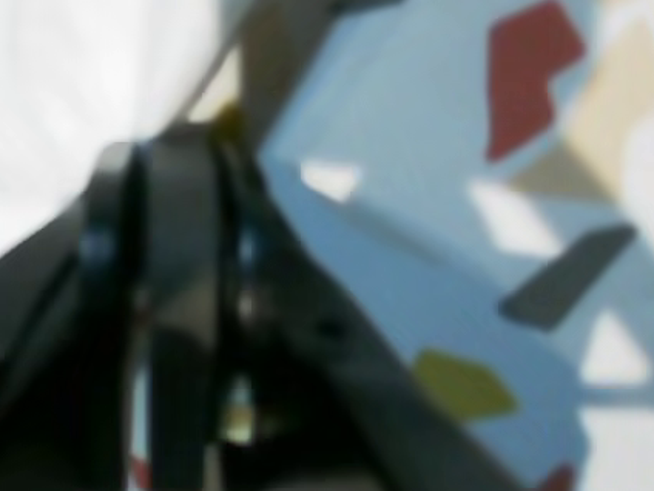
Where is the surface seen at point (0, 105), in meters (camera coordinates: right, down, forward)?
(-0.049, -0.021, 0.119)

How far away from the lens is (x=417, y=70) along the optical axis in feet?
0.324

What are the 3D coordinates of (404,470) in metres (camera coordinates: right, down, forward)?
(0.006, 0.018, 0.068)

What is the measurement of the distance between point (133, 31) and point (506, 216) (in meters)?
0.052

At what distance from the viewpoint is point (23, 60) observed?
115mm

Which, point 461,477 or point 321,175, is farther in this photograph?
point 321,175

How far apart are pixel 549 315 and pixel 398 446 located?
38mm

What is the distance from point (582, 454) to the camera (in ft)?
0.350

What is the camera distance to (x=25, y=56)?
11.5cm

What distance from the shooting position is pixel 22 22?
0.371 ft

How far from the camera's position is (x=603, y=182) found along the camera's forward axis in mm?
96

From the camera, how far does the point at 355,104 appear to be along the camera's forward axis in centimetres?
10.2

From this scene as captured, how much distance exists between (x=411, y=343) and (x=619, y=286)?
0.025m

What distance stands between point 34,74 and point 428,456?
79mm

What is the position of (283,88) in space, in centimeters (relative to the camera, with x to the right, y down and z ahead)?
(-0.6, -1.9, 10.5)

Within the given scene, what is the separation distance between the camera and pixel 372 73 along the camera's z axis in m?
0.101

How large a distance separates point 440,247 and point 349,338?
1.00 inches

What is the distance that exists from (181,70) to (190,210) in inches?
0.89

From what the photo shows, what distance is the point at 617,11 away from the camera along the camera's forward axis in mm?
90

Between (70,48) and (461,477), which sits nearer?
(461,477)
